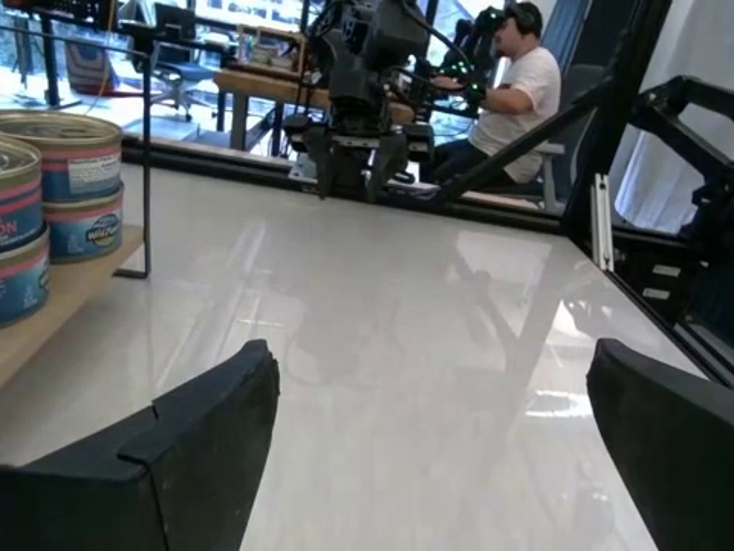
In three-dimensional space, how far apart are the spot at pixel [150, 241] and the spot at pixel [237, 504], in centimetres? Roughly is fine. approximately 38 cm
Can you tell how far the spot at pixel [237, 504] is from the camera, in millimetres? approximately 84 mm
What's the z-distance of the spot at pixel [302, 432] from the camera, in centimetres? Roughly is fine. approximately 27 cm
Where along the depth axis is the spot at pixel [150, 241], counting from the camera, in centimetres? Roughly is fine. approximately 42 cm
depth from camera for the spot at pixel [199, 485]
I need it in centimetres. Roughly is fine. approximately 7 cm
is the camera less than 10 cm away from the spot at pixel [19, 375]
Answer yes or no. no
